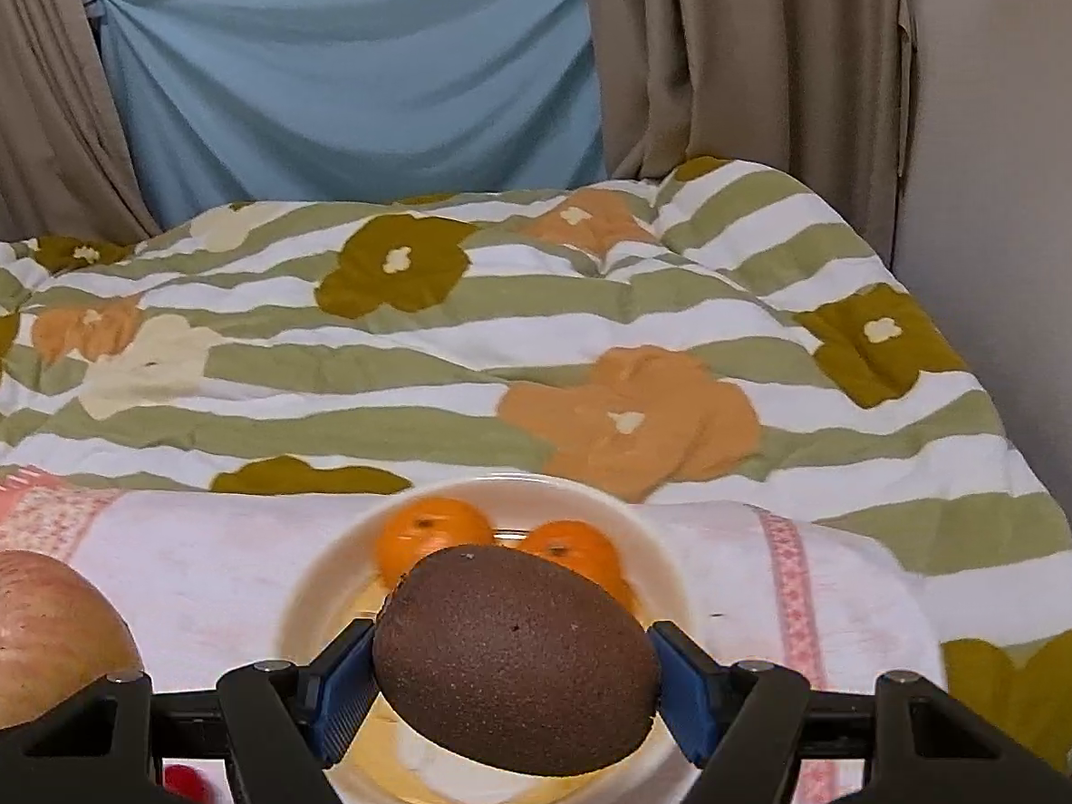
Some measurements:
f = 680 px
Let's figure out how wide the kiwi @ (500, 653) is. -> The width across the kiwi @ (500, 653) works out to 2.2 inches.
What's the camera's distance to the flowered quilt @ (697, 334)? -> From the lens, the flowered quilt @ (697, 334) is about 30.5 inches away.
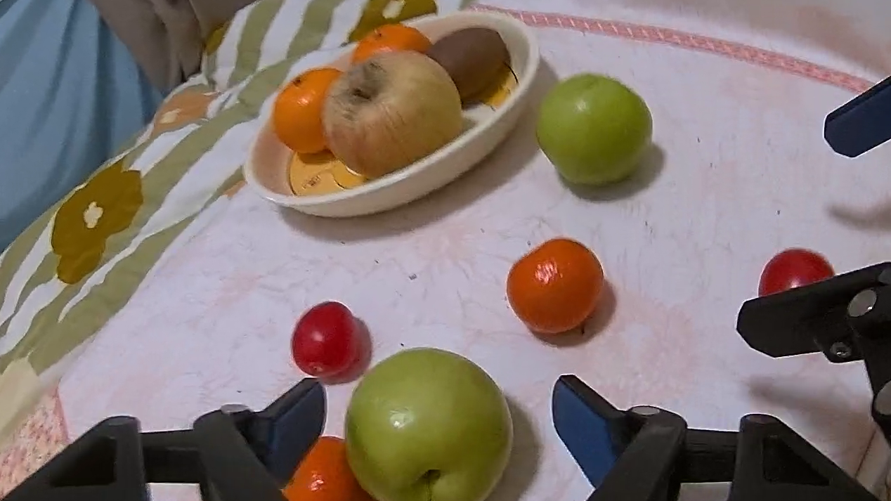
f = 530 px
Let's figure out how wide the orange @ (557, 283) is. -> The width across the orange @ (557, 283) works out to 1.4 inches.
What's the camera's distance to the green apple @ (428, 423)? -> From the lens, the green apple @ (428, 423) is about 5.6 inches away.
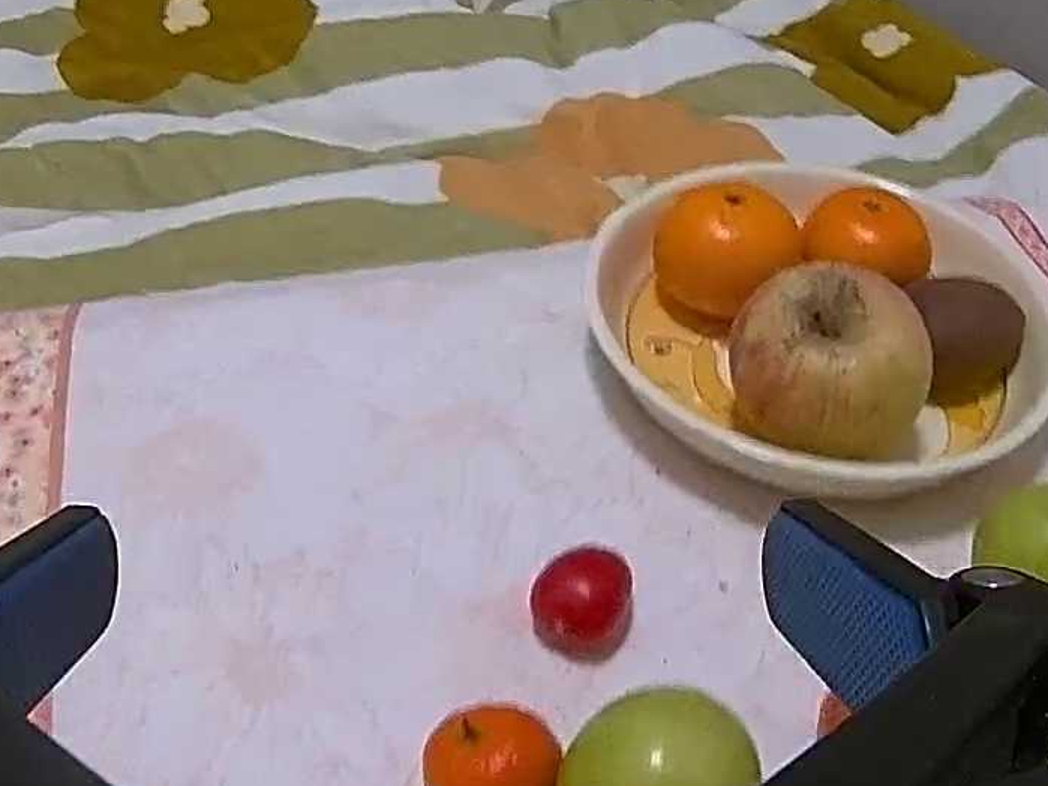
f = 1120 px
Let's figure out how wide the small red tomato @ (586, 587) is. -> The width across the small red tomato @ (586, 587) works out to 1.2 inches.
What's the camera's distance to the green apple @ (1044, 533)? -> From the lens, the green apple @ (1044, 533) is about 12.1 inches away.
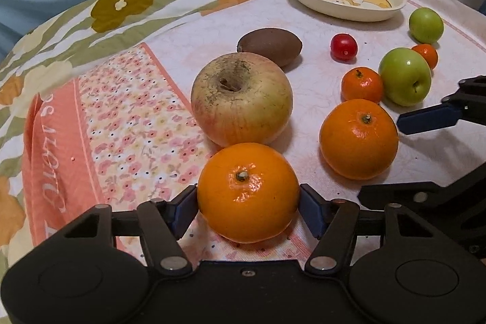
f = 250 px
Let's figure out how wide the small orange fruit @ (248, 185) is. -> The width across the small orange fruit @ (248, 185) works out to 2.2 inches.
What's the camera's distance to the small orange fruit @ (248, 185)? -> From the lens, the small orange fruit @ (248, 185) is about 5.1 inches away.
